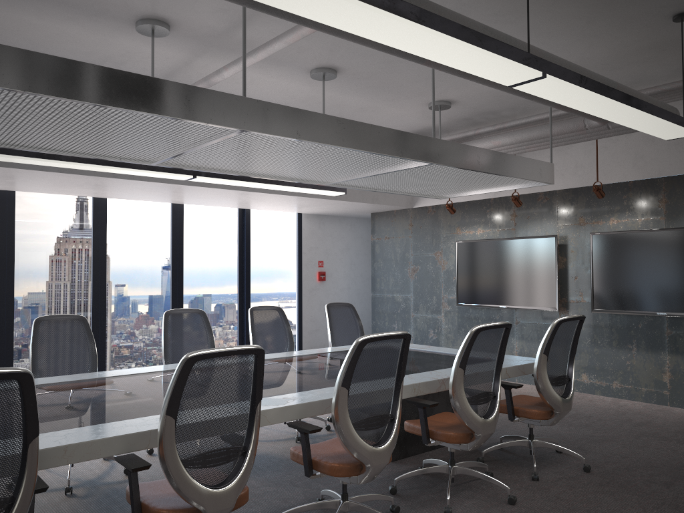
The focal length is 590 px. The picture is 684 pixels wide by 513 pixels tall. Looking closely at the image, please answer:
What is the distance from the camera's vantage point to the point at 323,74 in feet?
17.9

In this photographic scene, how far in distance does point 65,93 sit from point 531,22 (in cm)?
333

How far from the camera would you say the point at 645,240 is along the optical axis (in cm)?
662

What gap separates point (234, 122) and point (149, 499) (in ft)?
6.50

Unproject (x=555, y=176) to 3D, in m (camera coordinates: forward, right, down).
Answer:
(7.61, 2.74, -1.03)

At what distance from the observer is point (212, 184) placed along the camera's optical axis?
7257 millimetres

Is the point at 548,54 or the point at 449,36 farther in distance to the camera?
the point at 548,54

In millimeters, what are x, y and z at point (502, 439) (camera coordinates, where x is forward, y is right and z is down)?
(4923, 1335, 1524)

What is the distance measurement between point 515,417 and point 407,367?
0.89 meters

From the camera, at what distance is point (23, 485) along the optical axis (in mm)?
2107

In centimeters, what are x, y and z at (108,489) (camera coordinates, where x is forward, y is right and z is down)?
(406, -160, 160)

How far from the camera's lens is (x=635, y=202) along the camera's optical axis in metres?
6.83

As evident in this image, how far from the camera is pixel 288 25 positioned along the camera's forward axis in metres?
4.46

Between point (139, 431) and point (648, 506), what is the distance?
10.2ft

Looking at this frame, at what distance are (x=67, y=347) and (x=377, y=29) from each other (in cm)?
355

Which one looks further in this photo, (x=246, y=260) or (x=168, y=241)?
(x=246, y=260)

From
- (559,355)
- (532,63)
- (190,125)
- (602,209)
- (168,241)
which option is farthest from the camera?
(168,241)

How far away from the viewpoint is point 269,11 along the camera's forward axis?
300cm

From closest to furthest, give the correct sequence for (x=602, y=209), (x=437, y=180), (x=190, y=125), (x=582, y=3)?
(x=190, y=125) < (x=582, y=3) < (x=437, y=180) < (x=602, y=209)

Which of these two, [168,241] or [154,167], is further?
[168,241]

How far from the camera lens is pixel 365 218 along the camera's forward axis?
11.4m

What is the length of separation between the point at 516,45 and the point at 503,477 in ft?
9.69

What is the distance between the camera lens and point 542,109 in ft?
22.2
